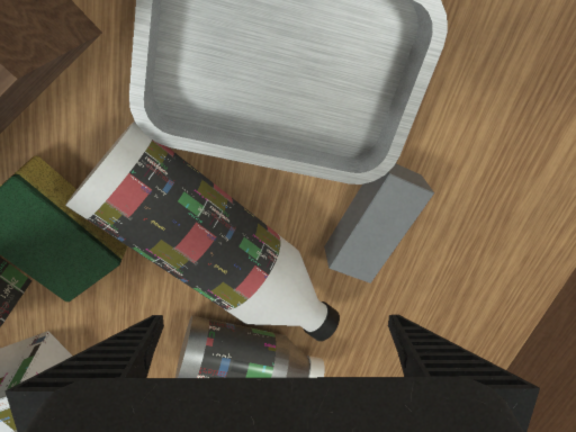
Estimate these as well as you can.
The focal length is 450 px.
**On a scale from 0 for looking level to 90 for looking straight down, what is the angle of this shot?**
59 degrees.

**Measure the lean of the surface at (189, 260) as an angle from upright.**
89 degrees.

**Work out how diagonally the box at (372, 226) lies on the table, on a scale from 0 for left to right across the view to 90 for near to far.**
64 degrees.

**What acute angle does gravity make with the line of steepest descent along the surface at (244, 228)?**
23 degrees.

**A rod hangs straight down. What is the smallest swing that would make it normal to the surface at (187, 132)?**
90 degrees.

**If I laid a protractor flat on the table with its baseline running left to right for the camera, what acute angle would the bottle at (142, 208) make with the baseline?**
45 degrees.

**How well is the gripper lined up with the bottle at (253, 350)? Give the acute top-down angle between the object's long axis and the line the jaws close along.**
19 degrees.

